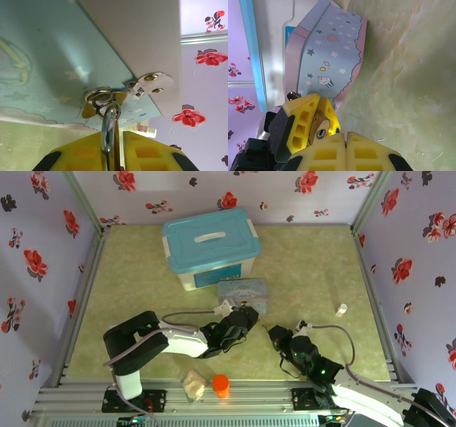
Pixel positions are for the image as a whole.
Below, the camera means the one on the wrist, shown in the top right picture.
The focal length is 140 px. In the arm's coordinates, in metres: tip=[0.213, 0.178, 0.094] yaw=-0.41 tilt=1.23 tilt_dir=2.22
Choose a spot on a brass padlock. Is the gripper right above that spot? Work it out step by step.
Brass padlock: at (319, 131)
Where the gripper would land: (432, 125)
Error right in the picture ≈ -0.044 m
Error up in the picture ≈ -0.005 m
Picture right, in the arm's axes = (cos(yaw), sin(yaw)) = (cos(-0.41), sin(-0.41)) = (0.917, -0.399)
Picture up, in the arm's axes = (-sin(yaw), cos(yaw)) = (0.399, 0.917)
Move = error right × picture right + error up × picture up = -0.044 × (0.917, -0.399) + (-0.005) × (0.399, 0.917) = (-0.042, 0.013) m
New position = tip + move = (0.213, 0.178) + (-0.042, 0.013) = (0.171, 0.191) m
Distance to move = √((-0.042)² + 0.013²) = 0.044 m
Lined up (within 0.02 m)? 0.044 ≥ 0.02, so no
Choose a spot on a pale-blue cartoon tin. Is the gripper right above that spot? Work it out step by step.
Pale-blue cartoon tin: at (331, 60)
Where the gripper would land: (432, 125)
Error right in the picture ≈ -0.046 m
Error up in the picture ≈ 0.064 m
Picture right, in the arm's axes = (cos(yaw), sin(yaw)) = (cos(-0.41), sin(-0.41)) = (0.917, -0.399)
Picture up, in the arm's axes = (-sin(yaw), cos(yaw)) = (0.399, 0.917)
Move = error right × picture right + error up × picture up = -0.046 × (0.917, -0.399) + 0.064 × (0.399, 0.917) = (-0.017, 0.077) m
New position = tip + move = (0.213, 0.178) + (-0.017, 0.077) = (0.196, 0.255) m
Distance to move = √((-0.017)² + 0.077²) = 0.079 m
Lined up (within 0.02 m)? 0.079 ≥ 0.02, so no
